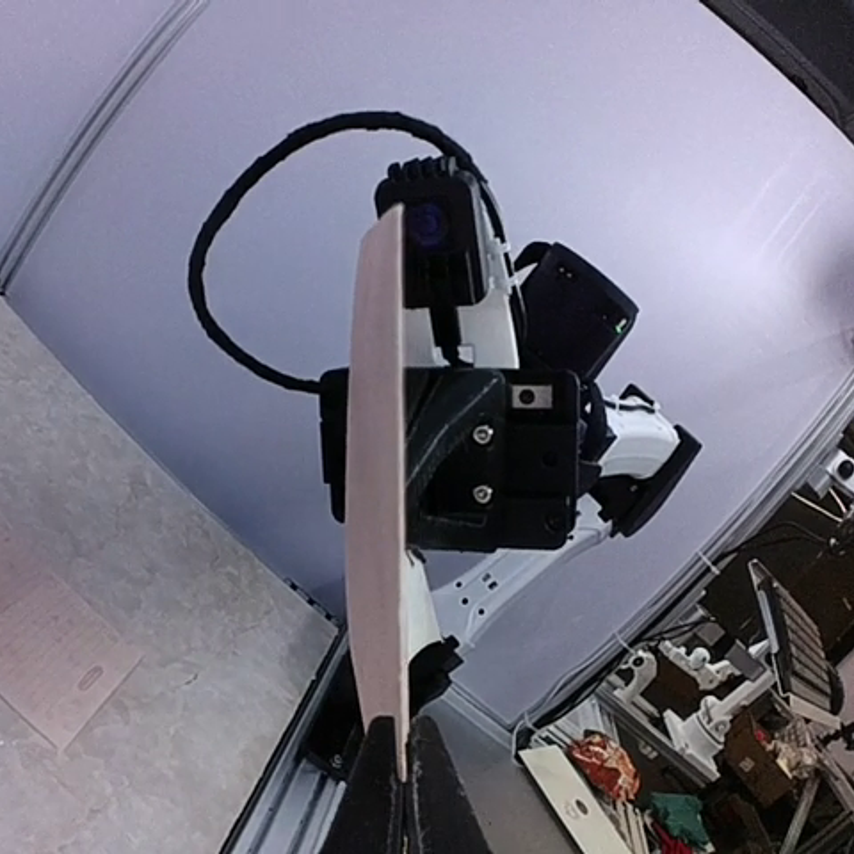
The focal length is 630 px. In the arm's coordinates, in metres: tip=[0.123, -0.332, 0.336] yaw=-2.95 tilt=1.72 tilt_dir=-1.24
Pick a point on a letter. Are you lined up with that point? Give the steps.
Letter: at (0, 614)
Going straight down, the gripper lands: below the image
Offset right in the image ~ -0.126 m
Offset up in the image ~ 0.273 m
Image right, in the arm's axes = (cos(yaw), sin(yaw)) = (cos(-2.95), sin(-2.95)) = (-0.982, -0.190)
Image up, in the arm's axes = (-sin(yaw), cos(yaw)) = (0.190, -0.982)
Move = offset right * image right + offset up * image up = -0.126 * (-0.982, -0.190) + 0.273 * (0.190, -0.982) = (0.176, -0.244) m
Goal = tip + move = (0.123, -0.332) + (0.176, -0.244) = (0.299, -0.576) m
Distance to move = sqrt(0.176**2 + (-0.244)**2) = 0.301 m
Lined up (within 0.02 m)? 0.301 >= 0.02, so no
